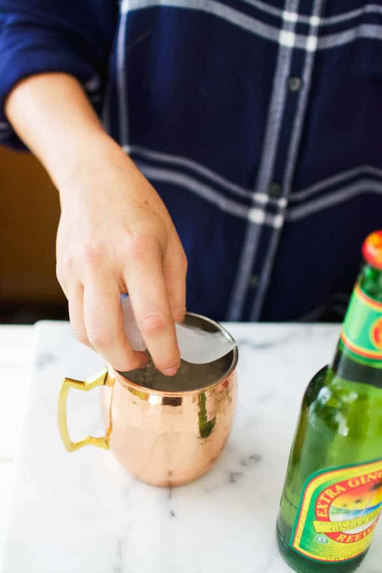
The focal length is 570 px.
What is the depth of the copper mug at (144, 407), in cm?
47.6
